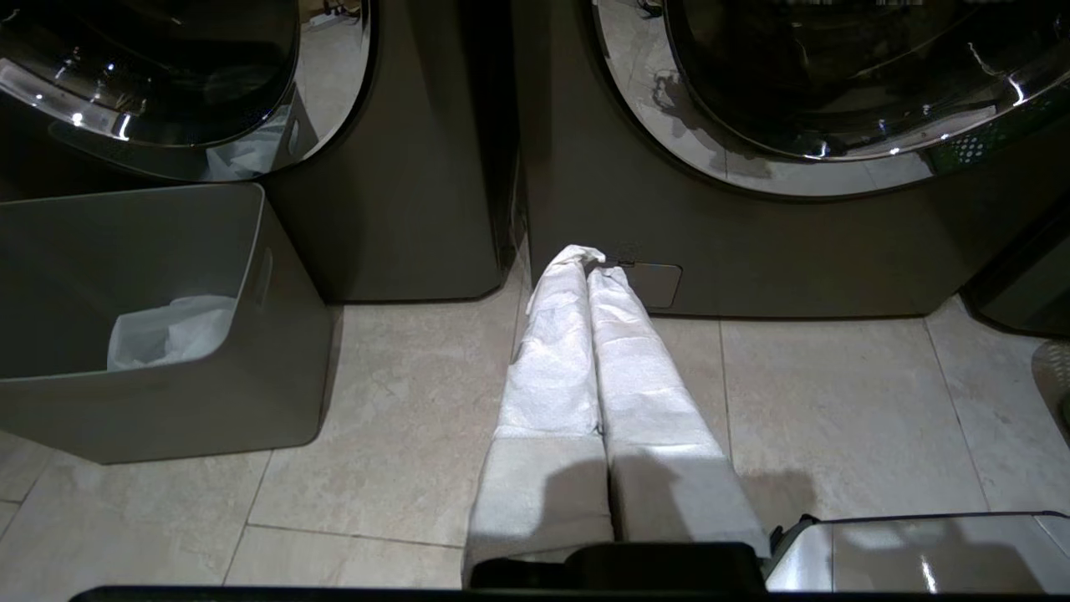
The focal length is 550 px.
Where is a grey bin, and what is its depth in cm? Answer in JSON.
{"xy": [109, 253], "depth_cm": 77.4}
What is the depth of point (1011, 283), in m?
0.812
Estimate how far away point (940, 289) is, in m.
0.824
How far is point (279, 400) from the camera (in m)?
0.708
